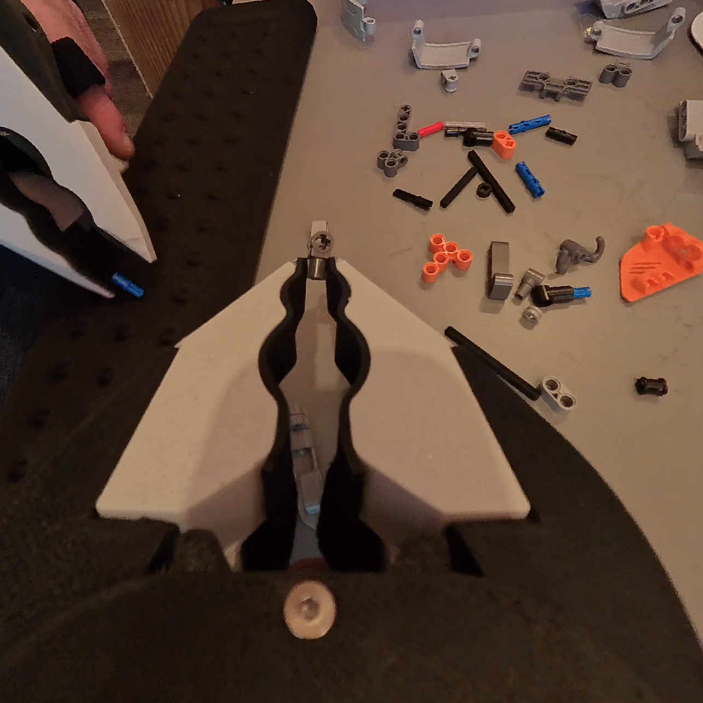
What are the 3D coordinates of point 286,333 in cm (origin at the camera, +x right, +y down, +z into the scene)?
(-1.5, -0.5, 10.0)

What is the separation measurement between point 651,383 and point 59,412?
24.6 centimetres

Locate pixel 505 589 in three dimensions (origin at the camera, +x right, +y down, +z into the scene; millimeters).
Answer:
(17, 27, 57)

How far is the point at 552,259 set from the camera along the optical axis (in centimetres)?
22.3

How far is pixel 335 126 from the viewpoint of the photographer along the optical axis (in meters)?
0.270

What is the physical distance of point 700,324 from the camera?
0.673 feet

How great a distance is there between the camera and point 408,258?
8.99 inches

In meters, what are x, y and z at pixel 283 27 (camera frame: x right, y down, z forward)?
(-0.050, -0.235, 0.288)

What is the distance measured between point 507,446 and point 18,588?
0.072 m

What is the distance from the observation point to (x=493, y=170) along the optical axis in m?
0.247

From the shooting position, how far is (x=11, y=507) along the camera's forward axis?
63mm

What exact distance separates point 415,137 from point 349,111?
5.4cm

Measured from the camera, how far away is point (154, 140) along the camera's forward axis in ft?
0.818

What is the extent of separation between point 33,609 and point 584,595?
2.63 inches

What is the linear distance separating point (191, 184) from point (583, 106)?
23.6 cm

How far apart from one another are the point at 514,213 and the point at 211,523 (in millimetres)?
222

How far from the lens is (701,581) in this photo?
171 mm

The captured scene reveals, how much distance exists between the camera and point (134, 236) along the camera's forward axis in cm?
18.6
